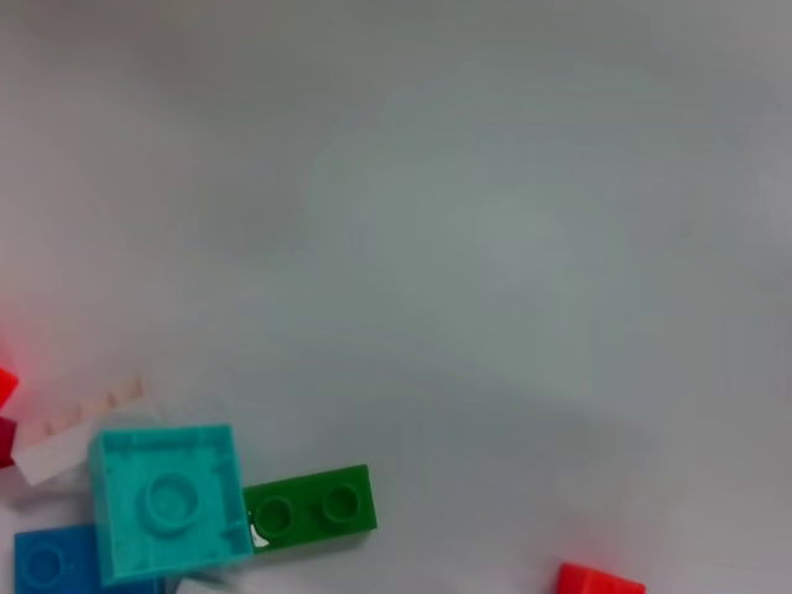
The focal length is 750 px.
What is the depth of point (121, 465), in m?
0.169
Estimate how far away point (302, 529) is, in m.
0.179
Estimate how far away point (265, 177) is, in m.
0.211
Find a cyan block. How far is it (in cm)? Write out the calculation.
Location: (167, 501)
Opposite edges: (95, 508), (243, 494)
Size in pixels = sqrt((243 - 95)^2 + (508 - 494)^2) = 149 px
Actual size: about 3.2 cm
Distance from the camera = focal length * actual size / size in pixels = 750 * 3.2 / 149 = 16.1 cm
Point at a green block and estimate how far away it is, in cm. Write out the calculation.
Location: (309, 506)
Opposite edges: (248, 521), (371, 497)
Size in pixels = sqrt((371 - 248)^2 + (521 - 497)^2) = 125 px
Actual size: about 3.0 cm
Distance from the camera = focal length * actual size / size in pixels = 750 * 3.0 / 125 = 18.0 cm
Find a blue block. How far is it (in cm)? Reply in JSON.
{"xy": [48, 562], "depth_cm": 17.0}
